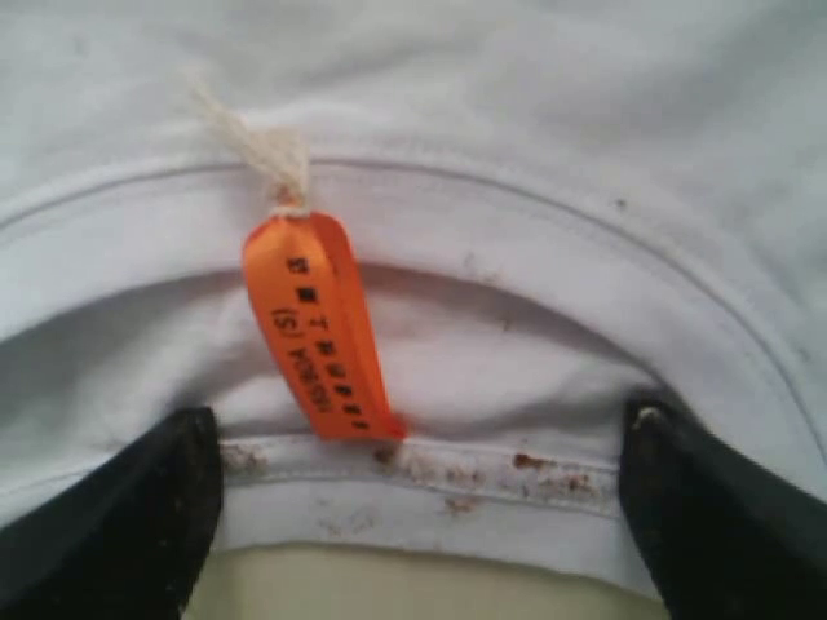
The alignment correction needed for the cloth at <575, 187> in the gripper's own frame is 1.0 inches right and 1.9 inches up.
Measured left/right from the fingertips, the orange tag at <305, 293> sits 0.7 inches left.
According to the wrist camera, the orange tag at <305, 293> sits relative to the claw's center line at 1.4 inches up.
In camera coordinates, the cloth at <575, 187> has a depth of 4.3 inches.
